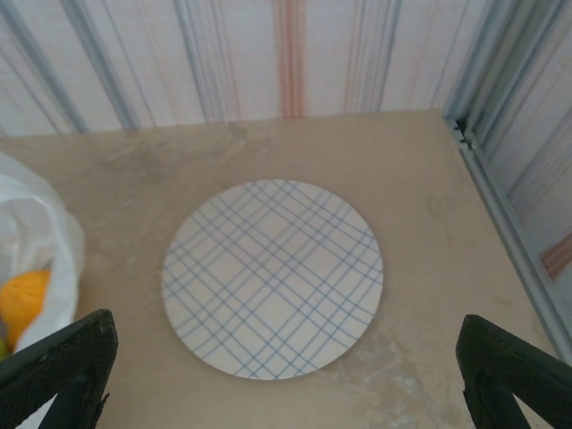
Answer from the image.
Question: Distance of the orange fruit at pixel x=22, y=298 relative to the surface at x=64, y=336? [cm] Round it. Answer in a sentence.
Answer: It comes to 35 cm.

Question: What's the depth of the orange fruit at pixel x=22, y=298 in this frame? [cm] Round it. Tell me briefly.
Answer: Estimated at 34 cm.

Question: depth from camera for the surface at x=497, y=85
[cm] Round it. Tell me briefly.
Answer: Roughly 50 cm.

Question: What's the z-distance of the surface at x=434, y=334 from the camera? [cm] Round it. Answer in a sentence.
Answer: Its depth is about 36 cm.

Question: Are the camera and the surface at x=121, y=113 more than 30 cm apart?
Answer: Yes.

